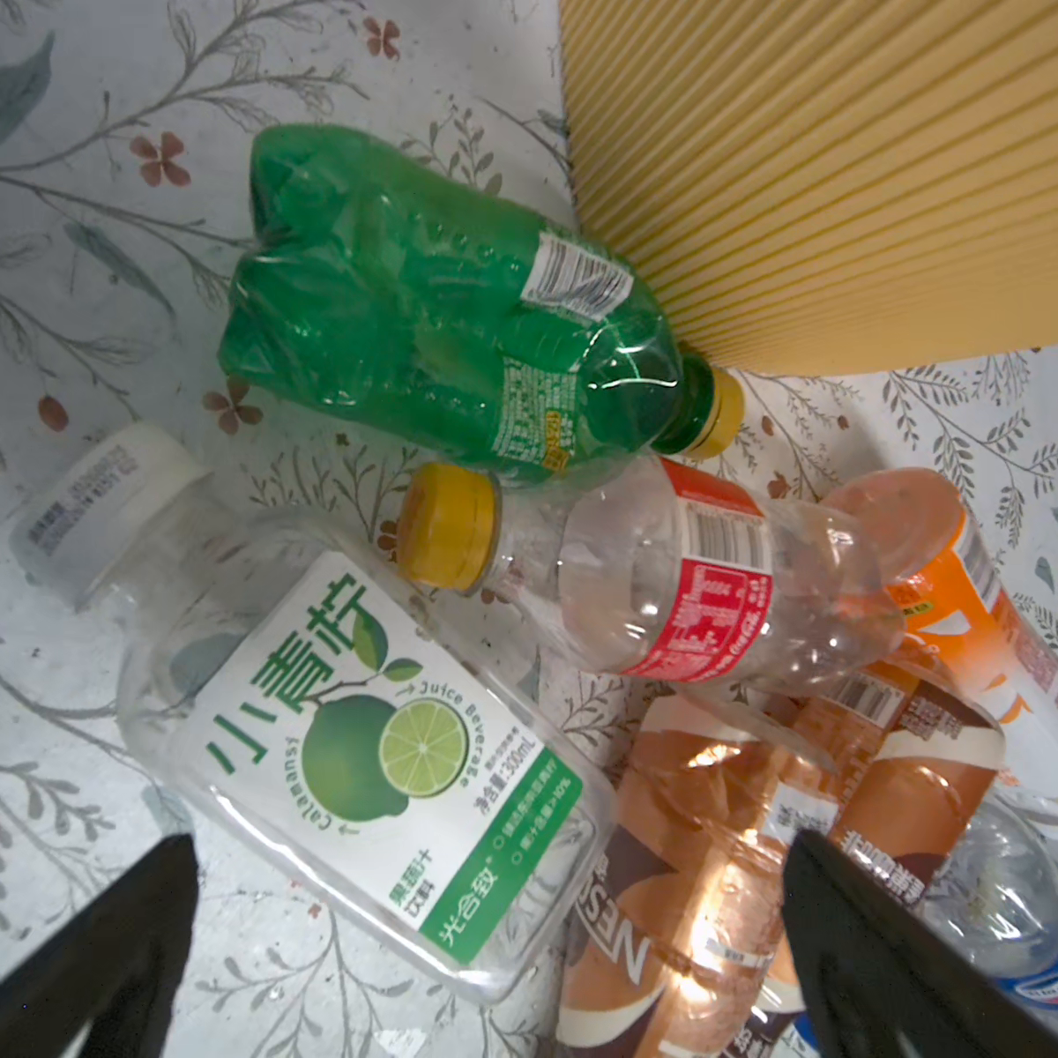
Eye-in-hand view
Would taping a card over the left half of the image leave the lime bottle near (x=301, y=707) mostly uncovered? No
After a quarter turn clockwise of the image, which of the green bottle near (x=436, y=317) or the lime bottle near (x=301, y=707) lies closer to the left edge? The lime bottle
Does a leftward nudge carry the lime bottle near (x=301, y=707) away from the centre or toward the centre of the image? Away from the centre
